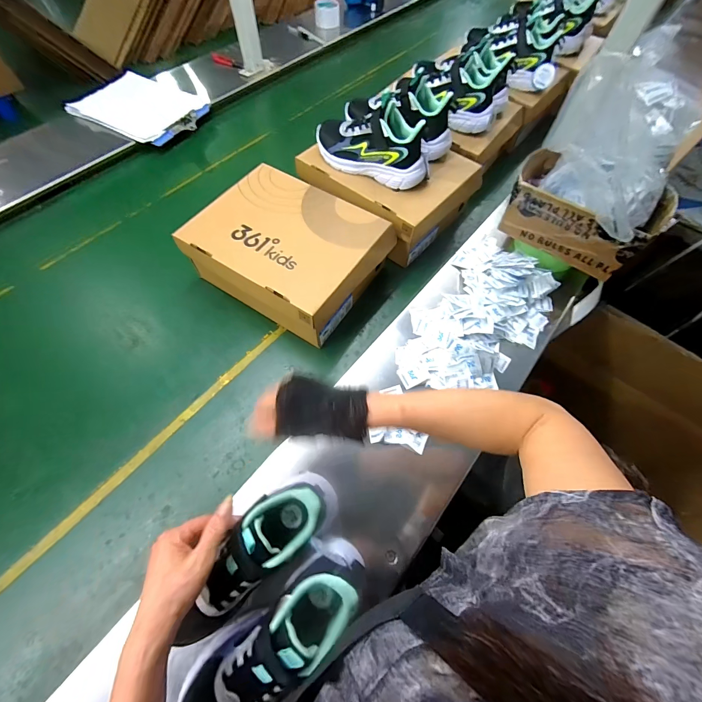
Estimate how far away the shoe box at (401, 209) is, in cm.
70.2
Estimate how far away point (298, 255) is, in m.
0.55
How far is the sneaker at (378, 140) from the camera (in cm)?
60.8
